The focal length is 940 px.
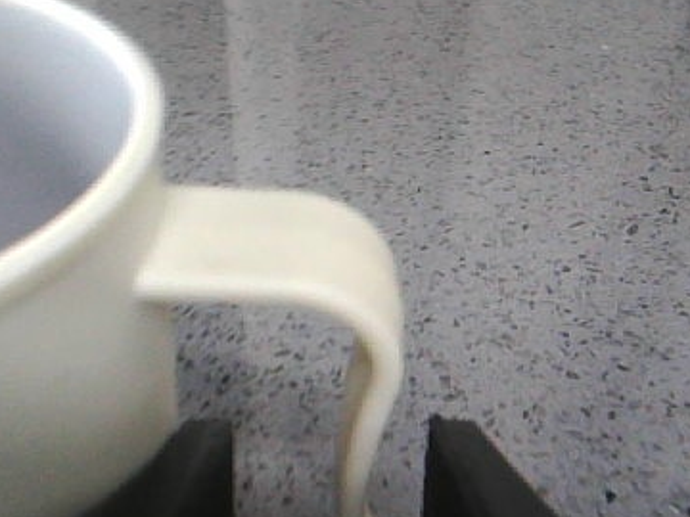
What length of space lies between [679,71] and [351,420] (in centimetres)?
25.7

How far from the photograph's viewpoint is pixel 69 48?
11.4 cm

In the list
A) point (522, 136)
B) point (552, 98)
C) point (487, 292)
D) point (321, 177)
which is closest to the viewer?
point (487, 292)

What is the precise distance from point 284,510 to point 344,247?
94mm

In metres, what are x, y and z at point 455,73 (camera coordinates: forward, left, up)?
(0.323, -0.037, 0.063)

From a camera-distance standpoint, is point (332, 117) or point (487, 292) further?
point (332, 117)

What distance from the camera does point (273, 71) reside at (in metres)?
0.32

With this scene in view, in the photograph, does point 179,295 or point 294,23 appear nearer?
point 179,295

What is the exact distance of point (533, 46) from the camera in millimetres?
341

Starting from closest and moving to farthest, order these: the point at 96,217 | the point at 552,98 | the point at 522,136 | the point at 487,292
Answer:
the point at 96,217
the point at 487,292
the point at 522,136
the point at 552,98

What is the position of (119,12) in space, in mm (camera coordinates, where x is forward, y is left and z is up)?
(353, 84, 92)

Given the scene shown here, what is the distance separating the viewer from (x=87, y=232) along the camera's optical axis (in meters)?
0.08

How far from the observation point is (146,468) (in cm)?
9.8

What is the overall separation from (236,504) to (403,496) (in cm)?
3.1

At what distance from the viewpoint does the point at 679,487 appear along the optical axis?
0.18 metres

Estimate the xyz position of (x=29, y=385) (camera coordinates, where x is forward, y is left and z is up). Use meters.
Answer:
(0.082, 0.027, -0.011)

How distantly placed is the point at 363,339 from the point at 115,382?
0.03 meters

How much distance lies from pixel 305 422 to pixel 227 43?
184mm

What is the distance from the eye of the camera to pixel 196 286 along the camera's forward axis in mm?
91

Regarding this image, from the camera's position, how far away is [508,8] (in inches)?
14.50

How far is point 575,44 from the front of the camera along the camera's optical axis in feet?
1.13

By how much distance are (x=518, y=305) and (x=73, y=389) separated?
5.98 inches
